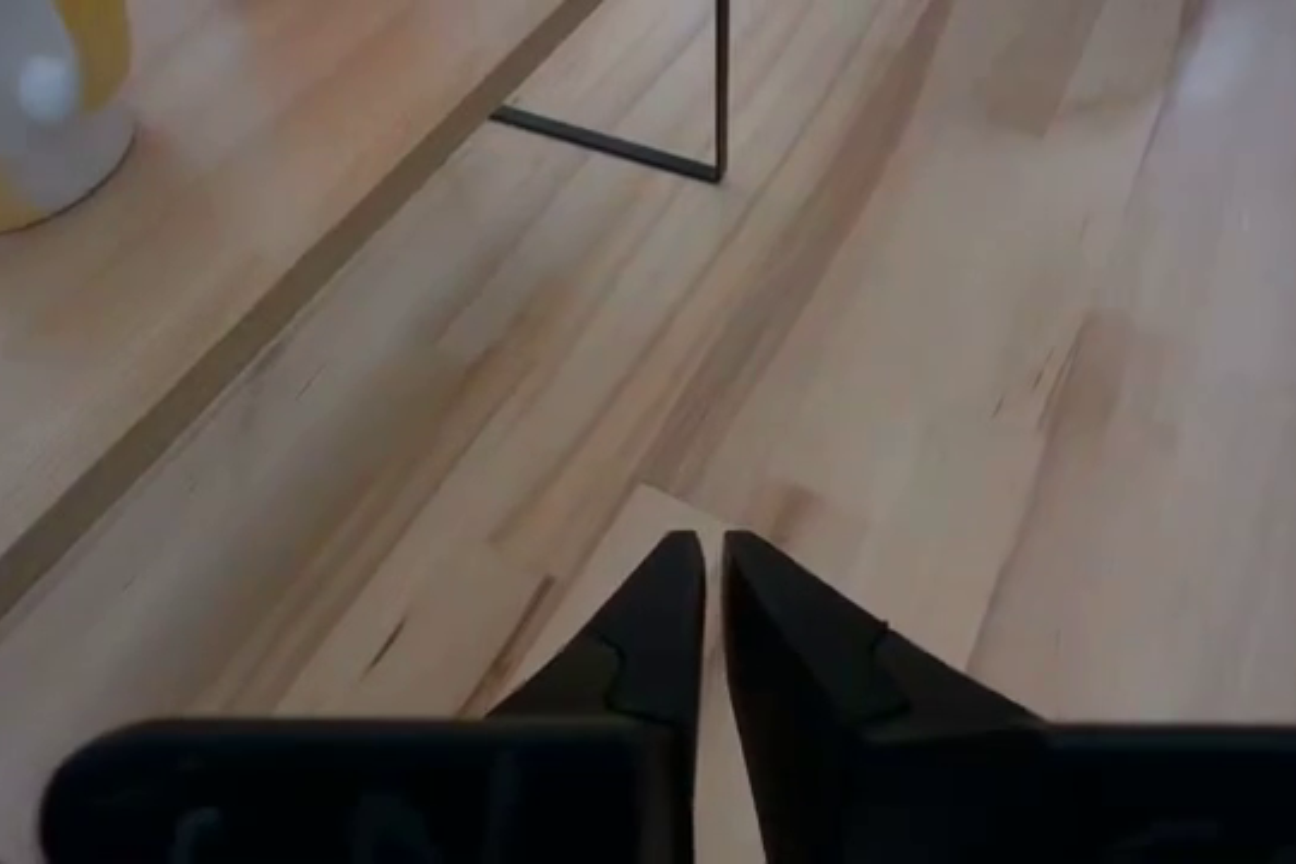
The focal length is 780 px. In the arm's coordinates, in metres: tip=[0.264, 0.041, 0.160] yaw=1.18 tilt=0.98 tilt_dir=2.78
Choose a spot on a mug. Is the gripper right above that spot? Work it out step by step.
Mug: pixel (3, 133)
Spot straight below the gripper: (702, 813)
Gap right in the picture ≈ -0.152 m
Gap up in the picture ≈ 0.105 m
Picture right, in the arm's axes = (cos(yaw), sin(yaw)) = (cos(1.18), sin(1.18)) = (0.381, 0.925)
Picture up, in the arm's axes = (-sin(yaw), cos(yaw)) = (-0.925, 0.381)
Move = gap right × picture right + gap up × picture up = -0.152 × (0.381, 0.925) + 0.105 × (-0.925, 0.381) = (-0.155, -0.101) m
New position = tip + move = (0.264, 0.041) + (-0.155, -0.101) = (0.109, -0.060) m
Distance to move = √((-0.155)² + (-0.101)²) = 0.185 m
Lined up (within 0.02 m)? 0.185 ≥ 0.02, so no
